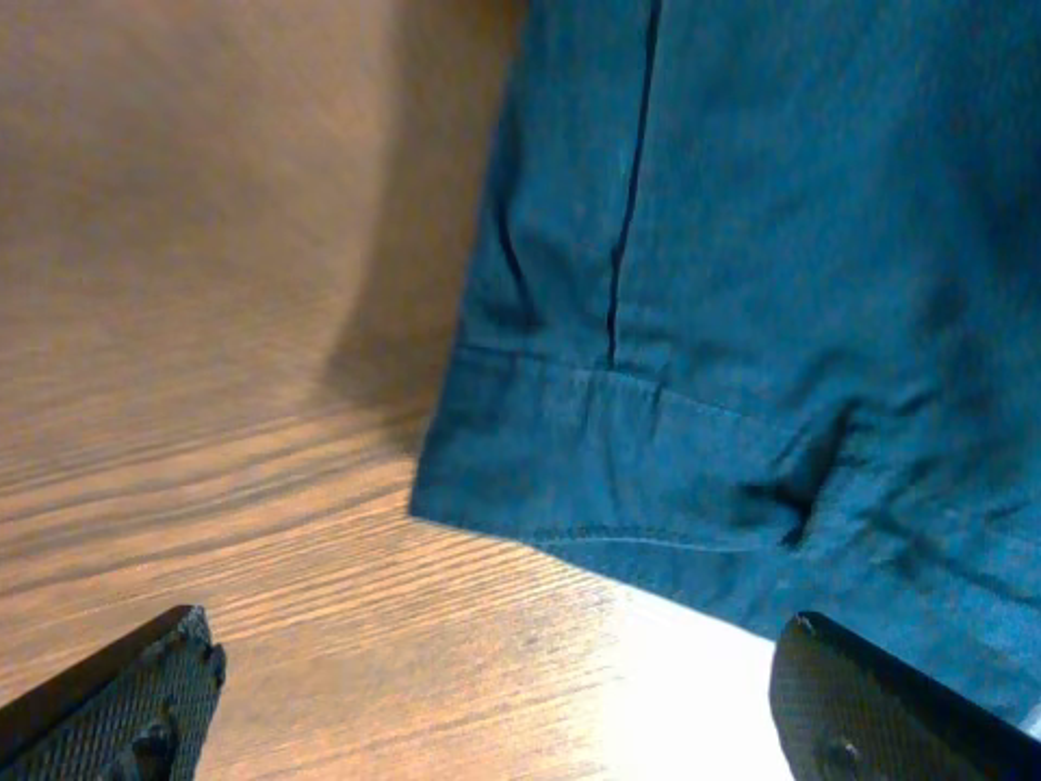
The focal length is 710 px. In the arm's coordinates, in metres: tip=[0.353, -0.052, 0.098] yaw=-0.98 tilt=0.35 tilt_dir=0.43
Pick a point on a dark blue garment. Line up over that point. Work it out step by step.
Dark blue garment: at (818, 393)
Going straight down, the gripper lands at: (472, 485)
Offset right in the image ≈ 0.092 m
Offset up in the image ≈ 0.026 m
Image right, in the arm's axes = (cos(yaw), sin(yaw)) = (cos(-0.98), sin(-0.98)) = (0.557, -0.830)
Image up, in the arm's axes = (-sin(yaw), cos(yaw)) = (0.830, 0.557)
Move = offset right × image right + offset up × image up = 0.092 × (0.557, -0.830) + 0.026 × (0.830, 0.557) = (0.073, -0.062) m
New position = tip + move = (0.353, -0.052) + (0.073, -0.062) = (0.426, -0.114) m
Distance to move = √(0.073² + (-0.062)²) = 0.096 m
Lined up to begin with (within 0.02 m)? 0.096 ≥ 0.02, so no
